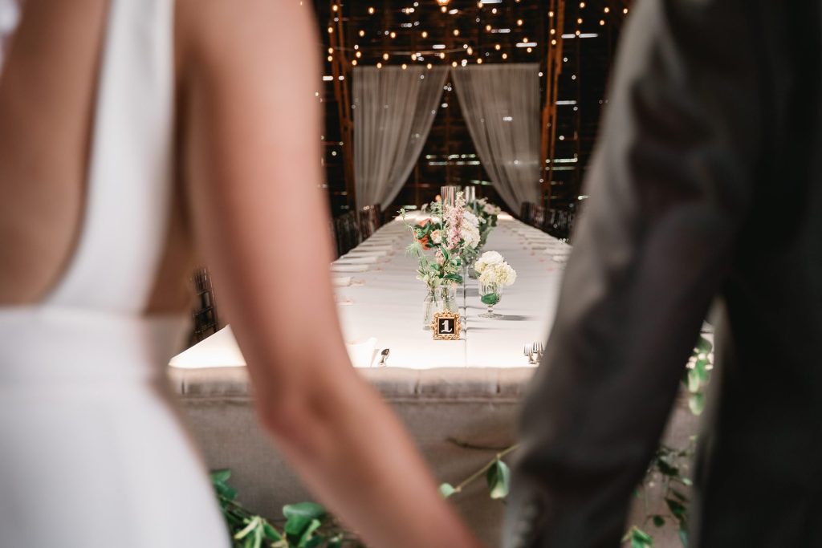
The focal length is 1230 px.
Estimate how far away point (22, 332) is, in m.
2.37
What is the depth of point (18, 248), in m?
2.36
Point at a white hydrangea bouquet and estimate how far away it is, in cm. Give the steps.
Position in the image: (493, 280)
Opposite edges: (490, 317), (494, 251)
Span in pixels = √((494 − 490)² + (317 − 251)²) = 66 px
Physical span ≈ 25.2 cm
Depth = focal length × physical span ÷ span in pixels = 1230 × 25.2 ÷ 66 = 469.6 cm
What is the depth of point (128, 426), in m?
2.40
